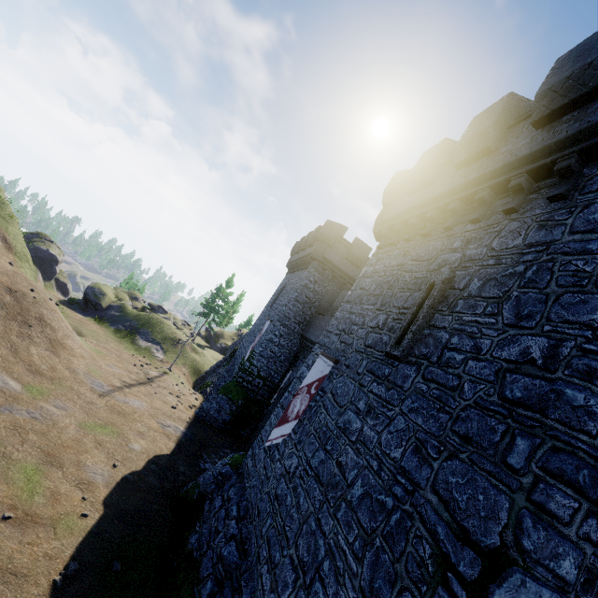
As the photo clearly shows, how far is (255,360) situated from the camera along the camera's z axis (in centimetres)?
2242

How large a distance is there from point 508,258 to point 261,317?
1001 inches

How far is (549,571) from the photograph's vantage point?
11.1 ft

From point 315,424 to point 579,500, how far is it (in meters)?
6.24

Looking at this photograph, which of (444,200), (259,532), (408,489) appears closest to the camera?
(408,489)

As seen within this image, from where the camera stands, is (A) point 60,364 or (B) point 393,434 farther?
(A) point 60,364

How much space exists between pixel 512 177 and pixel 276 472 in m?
10.3

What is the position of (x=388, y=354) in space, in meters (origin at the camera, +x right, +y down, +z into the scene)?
(2.29, 1.43, 7.67)

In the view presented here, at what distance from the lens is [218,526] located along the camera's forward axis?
920 centimetres

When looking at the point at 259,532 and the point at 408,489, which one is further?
the point at 259,532

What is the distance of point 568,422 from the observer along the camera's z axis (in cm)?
376

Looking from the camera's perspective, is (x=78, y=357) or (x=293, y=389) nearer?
(x=293, y=389)

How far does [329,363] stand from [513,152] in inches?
307

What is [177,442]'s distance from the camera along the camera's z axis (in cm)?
1588

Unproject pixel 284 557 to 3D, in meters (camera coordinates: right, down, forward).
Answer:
(-0.32, 5.77, 6.68)

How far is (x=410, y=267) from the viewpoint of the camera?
9.52 m

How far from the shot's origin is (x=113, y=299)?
1437 inches

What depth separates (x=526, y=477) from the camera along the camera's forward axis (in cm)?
376

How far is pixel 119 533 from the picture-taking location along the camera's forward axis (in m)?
9.31

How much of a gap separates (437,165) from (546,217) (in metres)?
5.74

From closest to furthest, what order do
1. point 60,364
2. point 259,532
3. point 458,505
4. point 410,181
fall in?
point 458,505, point 259,532, point 410,181, point 60,364

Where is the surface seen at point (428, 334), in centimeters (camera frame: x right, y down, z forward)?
(300, 81, 693)

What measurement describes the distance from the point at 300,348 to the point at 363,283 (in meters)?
11.5
